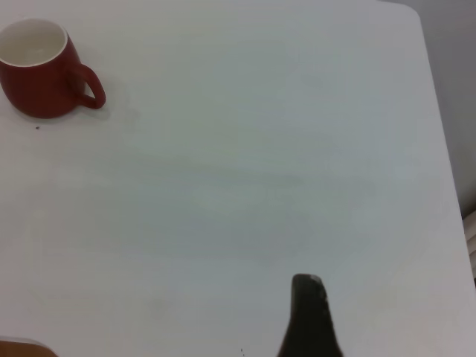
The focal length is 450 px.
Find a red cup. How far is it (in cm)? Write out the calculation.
Position in the image: (43, 76)
Opposite edges: (38, 19), (58, 116)
Size in the image = sqrt((58 - 38)^2 + (116 - 19)^2) = 99 px
True size: about 10.7 cm
Depth = focal length * true size / size in the image = 450 * 10.7 / 99 = 48.6 cm
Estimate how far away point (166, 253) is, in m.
0.472
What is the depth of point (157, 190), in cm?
50.8
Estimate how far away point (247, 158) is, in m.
0.538
